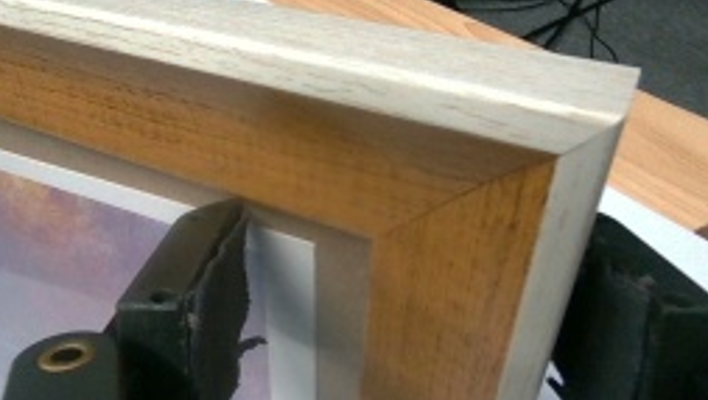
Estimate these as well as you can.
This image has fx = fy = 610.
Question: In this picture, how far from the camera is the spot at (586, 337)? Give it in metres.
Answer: 0.081 m or so.

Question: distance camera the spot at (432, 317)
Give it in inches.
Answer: That's 3.2 in.

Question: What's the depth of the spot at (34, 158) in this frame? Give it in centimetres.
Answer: Around 12.2 cm.

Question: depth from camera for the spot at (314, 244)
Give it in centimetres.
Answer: The depth is 8.9 cm.

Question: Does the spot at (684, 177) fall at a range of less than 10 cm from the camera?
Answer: no

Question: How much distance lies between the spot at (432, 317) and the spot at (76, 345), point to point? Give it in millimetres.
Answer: Looks like 44 mm.

